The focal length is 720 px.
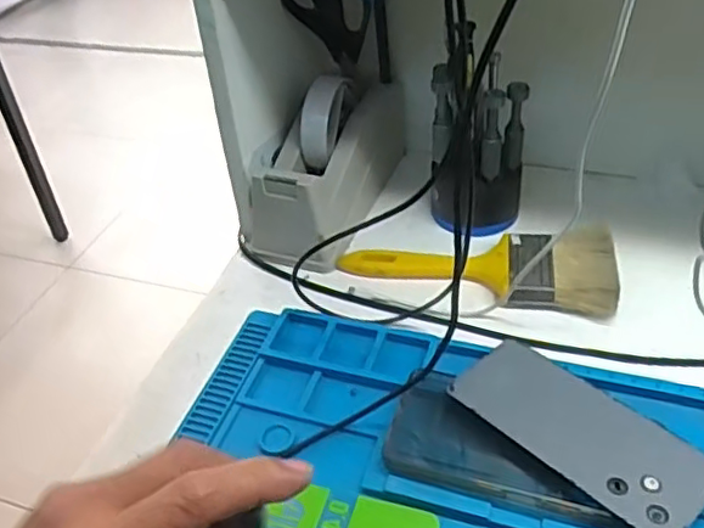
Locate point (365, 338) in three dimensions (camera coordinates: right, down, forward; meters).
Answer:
(0.010, 0.056, 0.538)

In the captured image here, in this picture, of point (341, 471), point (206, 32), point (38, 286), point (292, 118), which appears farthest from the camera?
point (38, 286)

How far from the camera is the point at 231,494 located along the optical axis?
0.284m

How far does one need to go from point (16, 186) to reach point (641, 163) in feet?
6.076

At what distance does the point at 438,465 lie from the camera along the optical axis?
1.466ft

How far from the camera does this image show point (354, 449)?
462 mm

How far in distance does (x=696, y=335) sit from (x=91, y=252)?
5.493 feet

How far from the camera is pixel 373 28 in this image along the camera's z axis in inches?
25.97

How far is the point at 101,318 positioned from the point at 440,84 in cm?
128.3

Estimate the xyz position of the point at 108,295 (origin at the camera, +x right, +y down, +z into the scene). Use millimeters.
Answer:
(-569, 73, 1674)

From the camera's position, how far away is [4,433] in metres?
1.518

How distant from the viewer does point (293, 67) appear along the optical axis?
0.648 m

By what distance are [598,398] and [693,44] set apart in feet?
1.242

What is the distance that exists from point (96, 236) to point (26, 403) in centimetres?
53.3

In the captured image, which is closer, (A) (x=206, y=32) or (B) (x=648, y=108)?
(A) (x=206, y=32)

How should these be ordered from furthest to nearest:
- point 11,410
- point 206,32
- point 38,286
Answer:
point 38,286 → point 11,410 → point 206,32

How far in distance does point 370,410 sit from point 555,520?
0.435 feet

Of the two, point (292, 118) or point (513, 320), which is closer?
point (513, 320)

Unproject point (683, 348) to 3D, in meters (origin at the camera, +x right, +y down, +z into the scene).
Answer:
(0.238, 0.061, 0.514)

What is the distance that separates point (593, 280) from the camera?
0.552 metres

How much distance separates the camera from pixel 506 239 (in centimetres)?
60.1

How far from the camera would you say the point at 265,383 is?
520 mm
